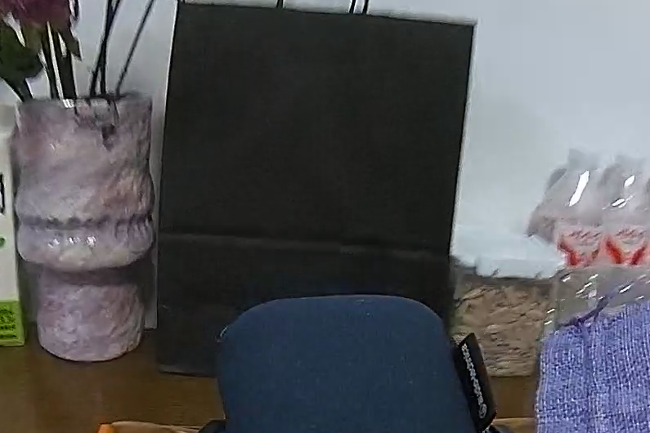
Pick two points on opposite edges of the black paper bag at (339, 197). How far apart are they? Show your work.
True span ≈ 25.4 cm
Endpoints: (161, 182), (454, 208)
Span in pixels = √((454 - 161)² + (208 - 182)²) = 294 px
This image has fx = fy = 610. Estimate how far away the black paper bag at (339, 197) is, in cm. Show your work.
Distance = focal length · true span / span in pixels = 610 · 25.4 / 294 = 52.7 cm
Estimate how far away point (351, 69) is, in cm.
49.1
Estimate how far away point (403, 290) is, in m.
0.547
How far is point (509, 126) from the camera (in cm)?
62.8
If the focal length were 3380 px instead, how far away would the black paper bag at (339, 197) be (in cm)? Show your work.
Distance = focal length · true span / span in pixels = 3380 · 25.4 / 294 = 292.0 cm
